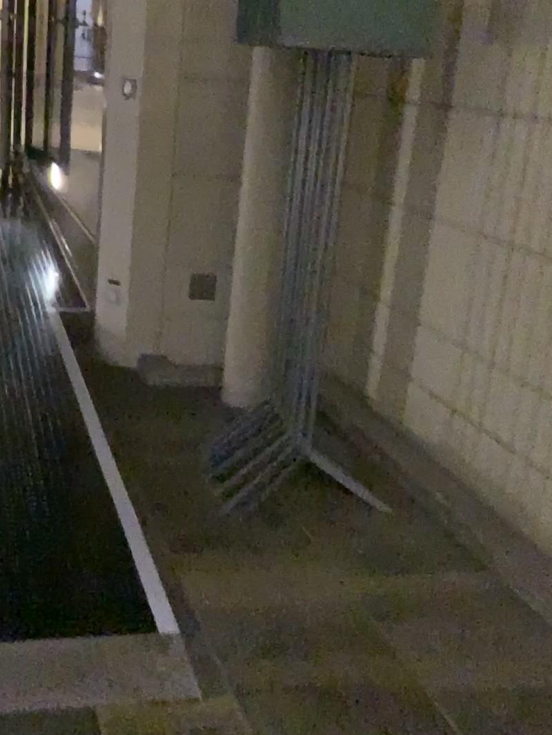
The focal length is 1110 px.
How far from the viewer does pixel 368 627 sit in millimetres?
2829

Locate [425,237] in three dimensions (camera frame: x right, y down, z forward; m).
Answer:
(0.56, -0.48, 4.16)

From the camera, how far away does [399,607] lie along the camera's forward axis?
296cm

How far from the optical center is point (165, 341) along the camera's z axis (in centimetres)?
491

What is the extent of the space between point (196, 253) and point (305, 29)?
180 cm

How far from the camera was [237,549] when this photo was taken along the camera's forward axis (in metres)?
3.20

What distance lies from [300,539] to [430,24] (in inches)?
70.1

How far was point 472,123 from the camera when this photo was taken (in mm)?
3854

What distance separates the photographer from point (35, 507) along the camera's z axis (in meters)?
3.17

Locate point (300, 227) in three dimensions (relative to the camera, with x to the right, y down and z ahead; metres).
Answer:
(0.09, -0.53, 4.18)

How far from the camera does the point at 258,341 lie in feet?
14.4

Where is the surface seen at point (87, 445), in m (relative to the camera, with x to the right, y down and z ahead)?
(-0.63, 0.26, 3.69)

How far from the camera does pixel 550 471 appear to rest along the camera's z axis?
337cm

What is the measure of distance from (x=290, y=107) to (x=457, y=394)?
4.04 ft

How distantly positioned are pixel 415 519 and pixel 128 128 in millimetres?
2167

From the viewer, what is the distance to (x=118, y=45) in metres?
4.68
